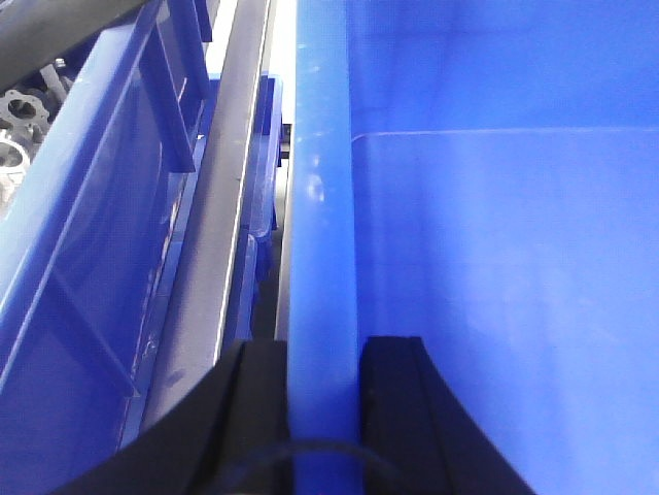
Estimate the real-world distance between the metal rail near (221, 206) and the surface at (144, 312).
They're about 9.2 cm apart.

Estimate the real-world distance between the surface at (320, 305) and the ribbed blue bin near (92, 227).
They're about 13.6 cm apart.

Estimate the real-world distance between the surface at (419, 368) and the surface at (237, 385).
They're about 3.3 cm apart.

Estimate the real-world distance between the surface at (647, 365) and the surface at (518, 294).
They're about 7.1 cm apart.

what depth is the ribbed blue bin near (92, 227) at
Approximately 20.7 cm.

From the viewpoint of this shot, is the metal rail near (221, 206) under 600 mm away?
yes

